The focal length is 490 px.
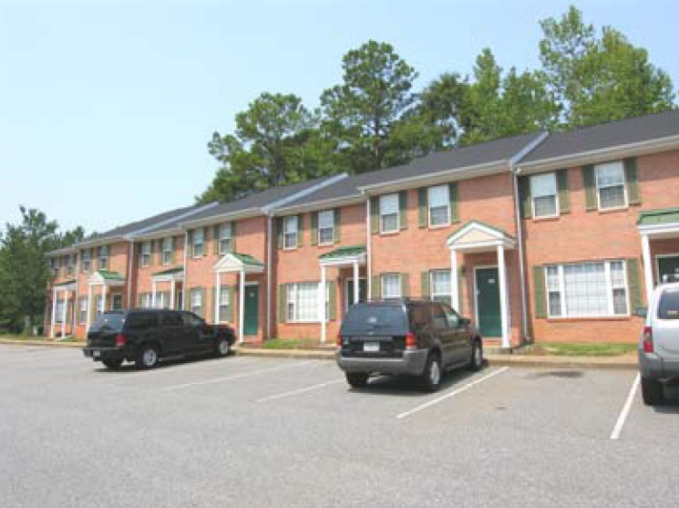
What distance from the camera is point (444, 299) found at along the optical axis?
17.2 m

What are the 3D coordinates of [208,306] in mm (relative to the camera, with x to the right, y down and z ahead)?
(-6523, 2627, 24219)

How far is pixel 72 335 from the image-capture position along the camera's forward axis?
3300 cm

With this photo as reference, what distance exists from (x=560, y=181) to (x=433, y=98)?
26.8m

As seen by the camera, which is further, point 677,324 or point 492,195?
point 492,195

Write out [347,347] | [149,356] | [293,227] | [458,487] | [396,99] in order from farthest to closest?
[396,99]
[293,227]
[149,356]
[347,347]
[458,487]

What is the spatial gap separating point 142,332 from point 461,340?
9766mm

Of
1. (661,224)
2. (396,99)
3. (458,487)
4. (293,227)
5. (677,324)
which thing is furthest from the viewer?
(396,99)

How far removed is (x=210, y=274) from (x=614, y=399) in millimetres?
19908

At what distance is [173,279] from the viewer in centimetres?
2636

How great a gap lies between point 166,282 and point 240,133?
77.2 ft

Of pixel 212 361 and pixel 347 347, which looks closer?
pixel 347 347

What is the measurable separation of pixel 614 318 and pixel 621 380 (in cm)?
518

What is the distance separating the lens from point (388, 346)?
30.6 ft

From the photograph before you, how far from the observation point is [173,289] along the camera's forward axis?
26.5m

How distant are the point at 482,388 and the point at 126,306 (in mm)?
25417

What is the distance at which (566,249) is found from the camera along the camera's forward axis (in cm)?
1534

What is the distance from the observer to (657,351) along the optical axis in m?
7.11

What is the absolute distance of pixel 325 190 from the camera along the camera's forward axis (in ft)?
77.8

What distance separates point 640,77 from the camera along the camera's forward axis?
2886cm

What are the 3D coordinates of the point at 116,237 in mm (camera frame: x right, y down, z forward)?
(-14063, -1033, 30688)

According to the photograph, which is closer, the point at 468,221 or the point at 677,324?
the point at 677,324

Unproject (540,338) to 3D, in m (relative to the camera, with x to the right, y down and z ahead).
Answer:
(6.39, 2.69, 15.46)
